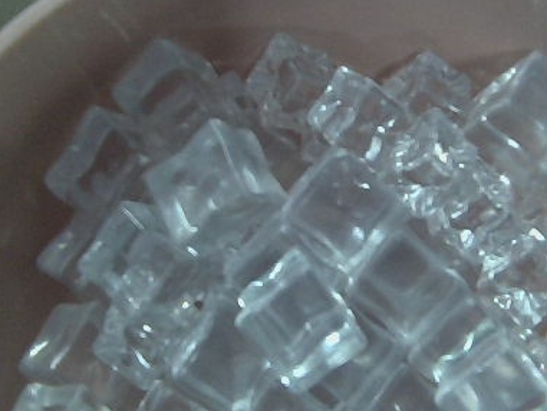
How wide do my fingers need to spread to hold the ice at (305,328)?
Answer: Approximately 2.3 cm
